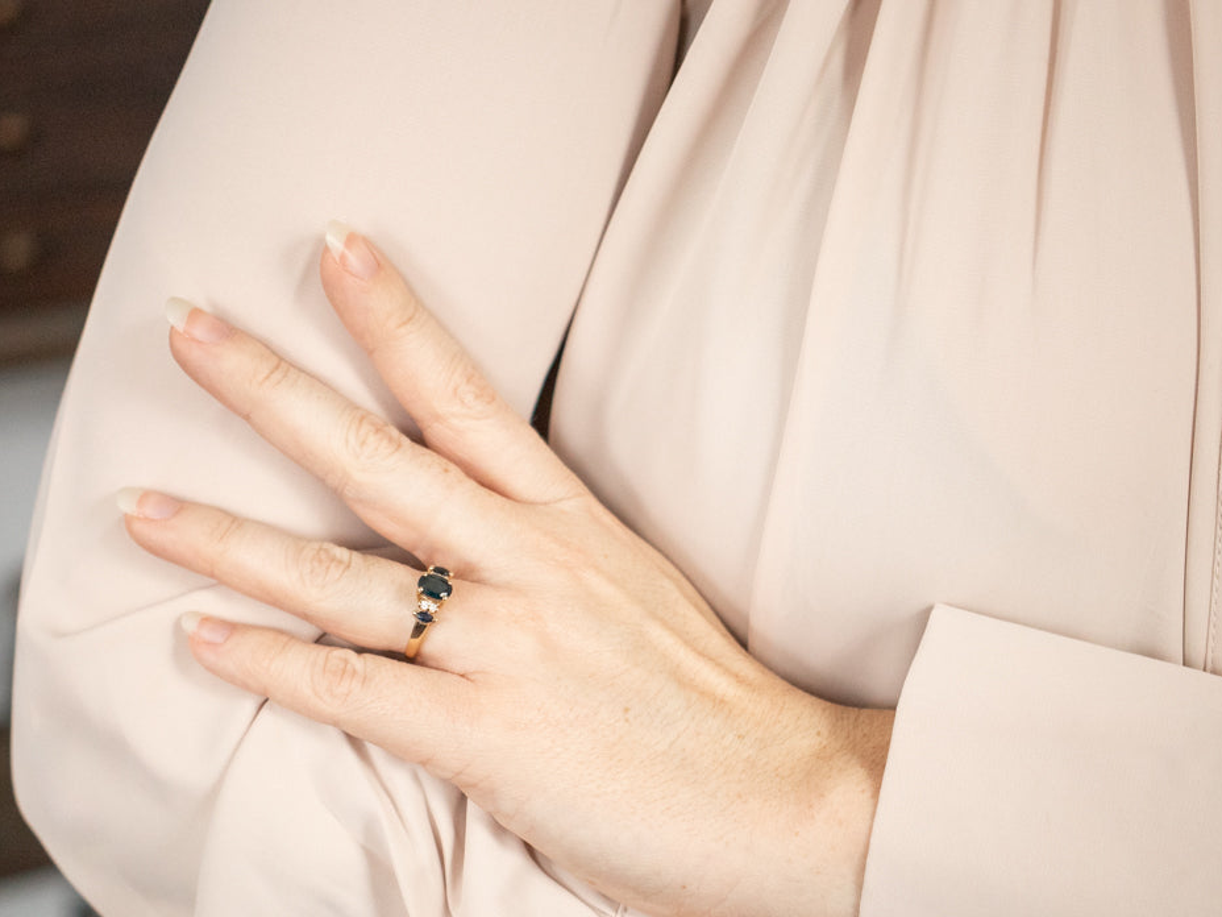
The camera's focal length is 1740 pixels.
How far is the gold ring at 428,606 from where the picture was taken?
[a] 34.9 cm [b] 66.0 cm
[a]

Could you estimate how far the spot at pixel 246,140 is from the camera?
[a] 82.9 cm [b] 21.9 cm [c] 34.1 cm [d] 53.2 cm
[c]

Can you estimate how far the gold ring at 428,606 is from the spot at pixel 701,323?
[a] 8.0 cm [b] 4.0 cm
[a]

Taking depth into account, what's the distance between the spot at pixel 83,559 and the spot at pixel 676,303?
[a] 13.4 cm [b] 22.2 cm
[a]

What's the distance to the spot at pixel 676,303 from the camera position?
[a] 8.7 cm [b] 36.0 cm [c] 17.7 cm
[b]

